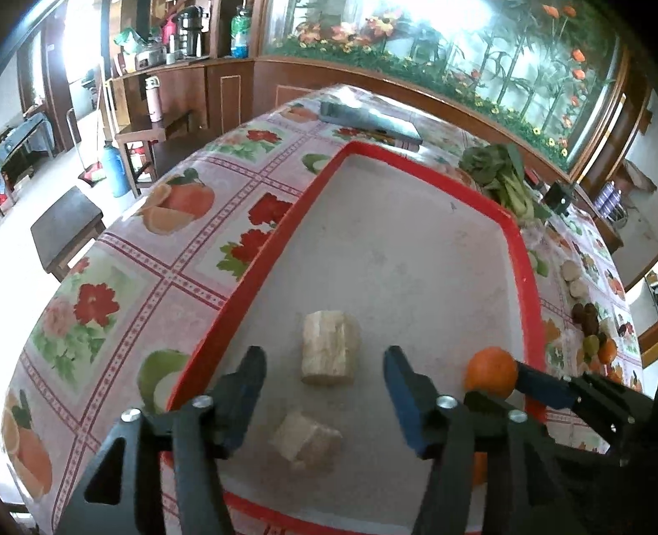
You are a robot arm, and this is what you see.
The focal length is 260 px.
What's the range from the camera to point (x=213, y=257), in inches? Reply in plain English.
Roughly 6.3 inches.
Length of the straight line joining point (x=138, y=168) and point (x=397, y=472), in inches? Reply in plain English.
About 67.7 inches, straight-line.
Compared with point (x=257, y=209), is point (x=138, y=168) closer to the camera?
no
